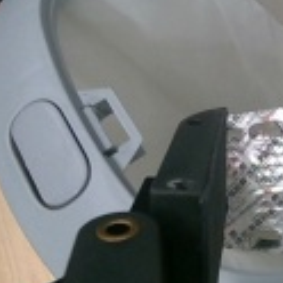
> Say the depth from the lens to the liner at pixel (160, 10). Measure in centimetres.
That's 24.3 cm.
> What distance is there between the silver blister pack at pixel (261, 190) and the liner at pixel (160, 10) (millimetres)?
Looks like 113 mm.
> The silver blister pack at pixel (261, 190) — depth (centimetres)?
Around 27.4 cm.
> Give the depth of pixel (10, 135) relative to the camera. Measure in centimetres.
I'd say 18.8 cm.
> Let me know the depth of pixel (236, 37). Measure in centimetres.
Approximately 25.8 cm.
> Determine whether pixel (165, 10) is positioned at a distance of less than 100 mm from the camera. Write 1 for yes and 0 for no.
0
